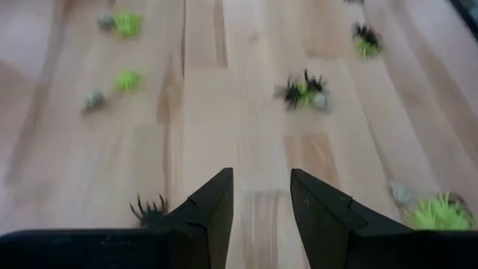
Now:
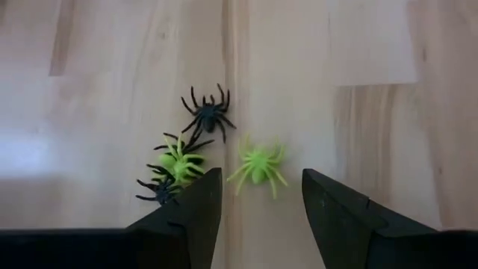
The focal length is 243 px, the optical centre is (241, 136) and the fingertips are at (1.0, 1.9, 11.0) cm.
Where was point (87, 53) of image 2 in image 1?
[45, 164]
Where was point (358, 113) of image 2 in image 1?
[256, 213]
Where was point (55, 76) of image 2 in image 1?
[12, 183]
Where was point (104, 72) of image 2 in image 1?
[58, 183]
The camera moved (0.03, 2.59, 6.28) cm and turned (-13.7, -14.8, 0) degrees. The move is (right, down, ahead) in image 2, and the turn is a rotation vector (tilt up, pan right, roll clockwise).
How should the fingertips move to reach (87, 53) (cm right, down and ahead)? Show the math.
In image 1: (45, 164)
Lens distortion: small
Without the rotation = (45, 164) rotated by (13.7, 14.8, 0) degrees = (132, 105)
Parallax in y = 105 - 53 = 52 px
Pixels from centre = 105 - 136 = -31 px
Depth = (focal length · move down - pixels from centre · move ahead) / parallax = (243 · 2.59 - (-31) · 6.28) / 52 = (629.37 - (-194.68)) / 52 = 824.05 / 52 = 15.8 cm
Right of the camera ≈ -10.2 cm
Down from the camera ≈ -5.5 cm
From the fingertips = (right, down, depth) - fingertips = (-10.2, -5.5, 15.8) - (1.0, 1.9, 11.0) = (-11.2, -7.4, 4.8) cm
Between the fingers? no
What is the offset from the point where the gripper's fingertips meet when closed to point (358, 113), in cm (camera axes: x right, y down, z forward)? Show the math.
In image 1: (256, 213)
Lens distortion: small
Without the rotation = (256, 213) rotated by (13.7, 14.8, 0) degrees = (320, 154)
Parallax in y = 154 - 113 = 41 px
Pixels from centre = 154 - 136 = 18 px
Depth = (focal length · move down - pixels from centre · move ahead) / parallax = (243 · 2.59 - 18 · 6.28) / 41 = (629.37 - 113.04) / 41 = 516.33 / 41 = 12.6 cm
Right of the camera = (x - centre x) · depth / focal length = (358 - 241) · 12.6 / 243 = 6.1 cm
Down from the camera = (y - centre y) · depth / focal length = (113 - 136) · 12.6 / 243 = -1.2 cm
From the fingertips = (right, down, depth) - fingertips = (6.1, -1.2, 12.6) - (1.0, 1.9, 11.0) = (5.1, -3.1, 1.6) cm
Between the fingers? no
